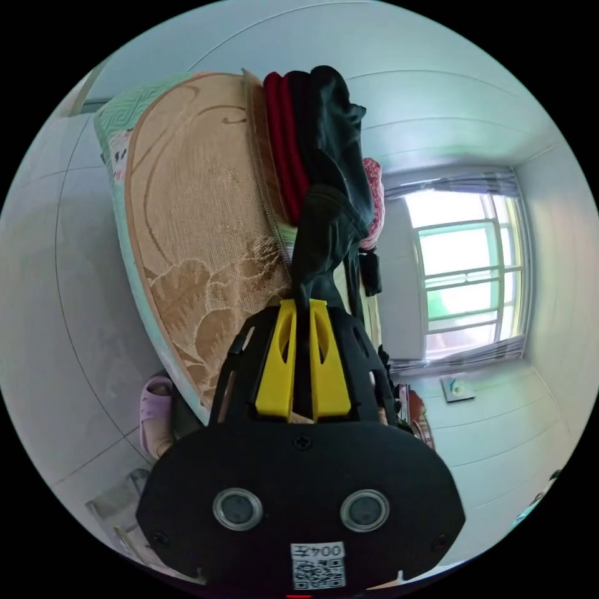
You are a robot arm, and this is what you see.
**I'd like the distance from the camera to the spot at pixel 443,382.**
The distance between the lens and the spot at pixel 443,382 is 219.9 cm.

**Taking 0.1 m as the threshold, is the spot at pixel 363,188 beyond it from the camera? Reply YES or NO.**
YES.

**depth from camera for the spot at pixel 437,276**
Measured from the camera, the spot at pixel 437,276 is 223.4 cm away.

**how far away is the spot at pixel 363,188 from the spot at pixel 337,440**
Measured in 3D, the distance from the spot at pixel 337,440 to the spot at pixel 363,188 is 35.7 cm.

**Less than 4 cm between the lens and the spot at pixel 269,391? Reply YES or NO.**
NO.

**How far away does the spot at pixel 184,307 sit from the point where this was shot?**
The z-distance from the camera to the spot at pixel 184,307 is 18.4 cm.

